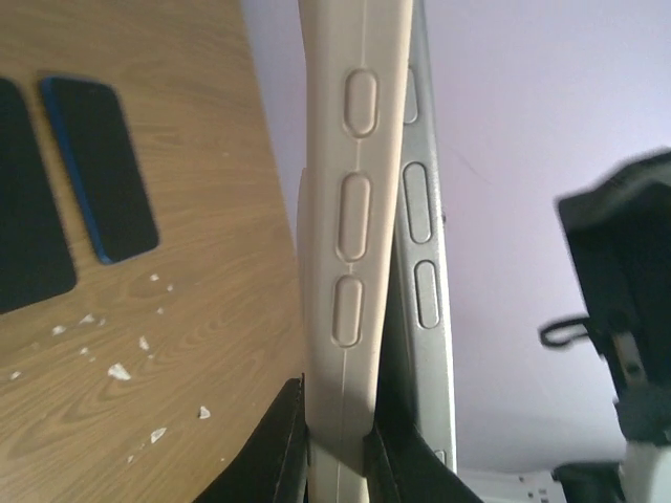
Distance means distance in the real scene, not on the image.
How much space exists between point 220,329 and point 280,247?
221 millimetres

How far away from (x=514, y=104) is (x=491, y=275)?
0.914 ft

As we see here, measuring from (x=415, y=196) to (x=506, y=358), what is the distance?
751 mm

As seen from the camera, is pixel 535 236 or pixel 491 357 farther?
pixel 491 357

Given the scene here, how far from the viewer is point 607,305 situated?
0.202 meters

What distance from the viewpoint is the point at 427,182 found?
6.7 cm

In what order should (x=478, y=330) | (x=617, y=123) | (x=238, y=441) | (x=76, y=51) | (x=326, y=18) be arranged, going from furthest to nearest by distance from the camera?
(x=478, y=330) → (x=617, y=123) → (x=238, y=441) → (x=76, y=51) → (x=326, y=18)

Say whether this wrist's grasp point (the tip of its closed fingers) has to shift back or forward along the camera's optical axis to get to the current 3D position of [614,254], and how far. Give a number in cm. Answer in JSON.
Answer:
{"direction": "forward", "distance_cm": 10.5}

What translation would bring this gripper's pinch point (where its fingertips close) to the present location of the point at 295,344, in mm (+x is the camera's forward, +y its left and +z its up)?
(563, 63, -107)

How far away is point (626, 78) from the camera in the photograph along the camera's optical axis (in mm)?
595

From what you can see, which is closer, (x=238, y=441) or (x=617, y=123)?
(x=238, y=441)

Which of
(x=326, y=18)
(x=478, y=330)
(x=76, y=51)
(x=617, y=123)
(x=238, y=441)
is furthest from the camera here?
(x=478, y=330)

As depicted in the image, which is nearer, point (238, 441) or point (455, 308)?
point (238, 441)

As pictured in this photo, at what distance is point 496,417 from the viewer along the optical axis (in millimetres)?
760

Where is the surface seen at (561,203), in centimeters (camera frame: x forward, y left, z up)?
(20.1, -11.2, 2.6)

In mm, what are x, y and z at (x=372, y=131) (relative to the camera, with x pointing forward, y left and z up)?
(51, -5, 15)

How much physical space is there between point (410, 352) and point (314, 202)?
3.3 cm

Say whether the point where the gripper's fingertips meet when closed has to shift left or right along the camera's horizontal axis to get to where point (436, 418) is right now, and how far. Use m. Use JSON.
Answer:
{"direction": "right", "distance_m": 0.018}

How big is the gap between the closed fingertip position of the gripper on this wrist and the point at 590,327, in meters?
0.169

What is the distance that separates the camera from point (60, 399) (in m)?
0.277

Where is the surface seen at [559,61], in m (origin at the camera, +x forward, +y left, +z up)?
(0.612, -0.339, 0.293)

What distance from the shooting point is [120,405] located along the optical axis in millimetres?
323

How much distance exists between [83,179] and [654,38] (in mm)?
742

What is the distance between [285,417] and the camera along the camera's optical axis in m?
0.073

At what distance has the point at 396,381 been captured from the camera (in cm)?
7.6

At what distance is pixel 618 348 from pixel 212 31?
586 mm

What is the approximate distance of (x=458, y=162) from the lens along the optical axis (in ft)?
2.224
